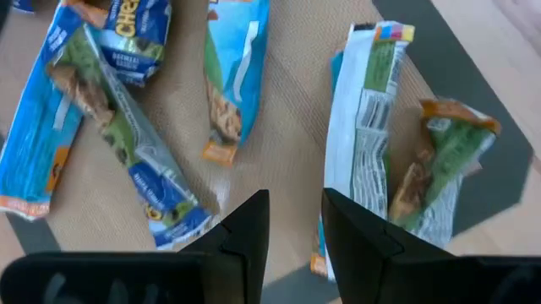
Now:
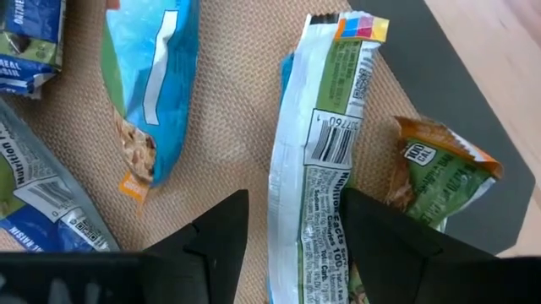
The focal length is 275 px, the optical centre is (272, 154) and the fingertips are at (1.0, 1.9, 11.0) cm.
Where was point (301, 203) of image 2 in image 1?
[352, 159]
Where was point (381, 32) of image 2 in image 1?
[409, 35]
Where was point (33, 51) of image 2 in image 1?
[149, 51]
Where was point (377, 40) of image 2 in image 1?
[406, 40]
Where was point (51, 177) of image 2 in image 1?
[151, 145]
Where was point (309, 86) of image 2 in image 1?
[358, 72]
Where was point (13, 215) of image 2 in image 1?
[135, 165]
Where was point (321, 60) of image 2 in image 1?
[366, 54]
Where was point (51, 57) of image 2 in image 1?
[159, 55]
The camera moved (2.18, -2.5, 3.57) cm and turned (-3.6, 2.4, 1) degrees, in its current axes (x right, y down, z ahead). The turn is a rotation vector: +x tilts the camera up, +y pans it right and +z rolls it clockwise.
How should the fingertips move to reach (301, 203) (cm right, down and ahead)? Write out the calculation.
Match in image 1: (352, 159)
Lens distortion: small
Corrected for the turn = (352, 159) rotated by (3.6, -2.4, -1) degrees = (340, 140)
Parallax in y = 140 - 203 = -63 px
Pixels from centre = 140 - 154 = -14 px
Depth = (focal length · move down - pixels from centre · move ahead) / parallax = (275 · (-2.5) - (-14) · 3.57) / (-63) = (-687.5 - (-49.98)) / (-63) = -637.52 / (-63) = 10.1 cm
Right of the camera = (x - centre x) · depth / focal length = (301 - 272) · 10.1 / 275 = 1.1 cm
Down from the camera = (y - centre y) · depth / focal length = (203 - 154) · 10.1 / 275 = 1.8 cm
Offset = (right, down, depth) - fingertips = (1.1, 1.8, 10.1) - (1.0, 1.9, 11.0) = (0.1, -0.1, -0.9) cm
Would closing now pinch that exact spot? yes
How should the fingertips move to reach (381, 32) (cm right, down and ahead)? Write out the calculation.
Match in image 1: (409, 35)
Lens distortion: small
Corrected for the turn = (409, 35) rotated by (3.6, -2.4, -1) degrees = (396, 14)
Parallax in y = 14 - 32 = -18 px
Pixels from centre = 14 - 154 = -140 px
Depth = (focal length · move down - pixels from centre · move ahead) / parallax = (275 · (-2.5) - (-140) · 3.57) / (-18) = (-687.5 - (-499.8)) / (-18) = -187.7 / (-18) = 10.4 cm
Right of the camera = (x - centre x) · depth / focal length = (381 - 272) · 10.4 / 275 = 4.1 cm
Down from the camera = (y - centre y) · depth / focal length = (32 - 154) · 10.4 / 275 = -4.6 cm
Offset = (right, down, depth) - fingertips = (4.1, -4.6, 10.4) - (1.0, 1.9, 11.0) = (3.1, -6.5, -0.6) cm
Would closing now pinch that exact spot? no
